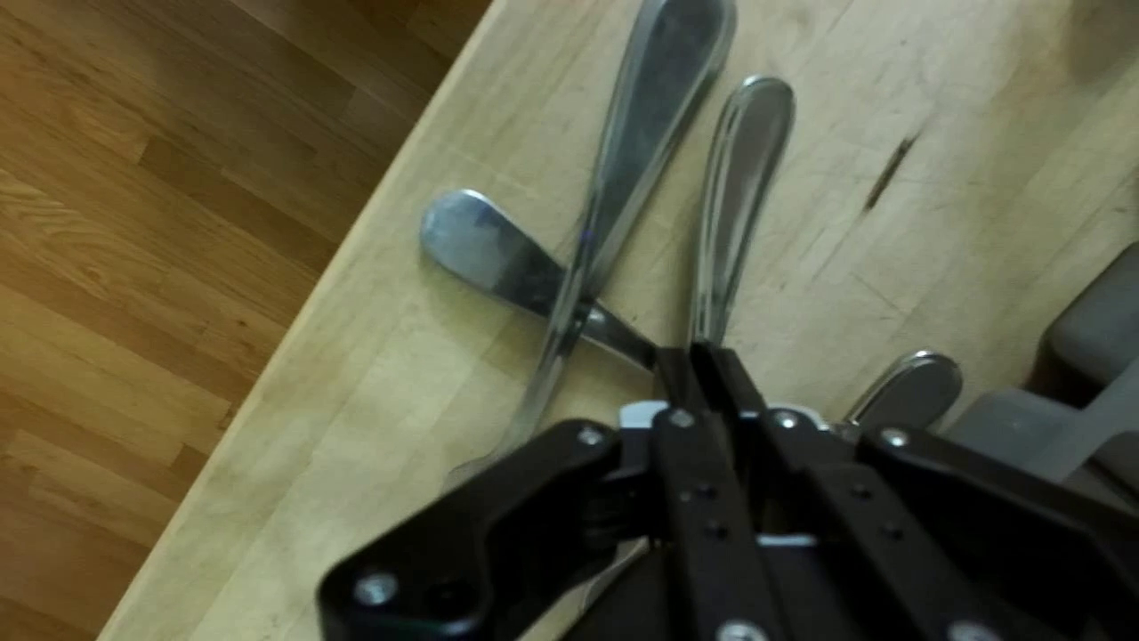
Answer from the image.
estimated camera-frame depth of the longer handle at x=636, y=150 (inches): 6.1
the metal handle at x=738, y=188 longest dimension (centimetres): 6.4
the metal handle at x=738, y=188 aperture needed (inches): 0.6
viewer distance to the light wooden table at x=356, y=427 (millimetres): 178
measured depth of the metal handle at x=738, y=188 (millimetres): 159
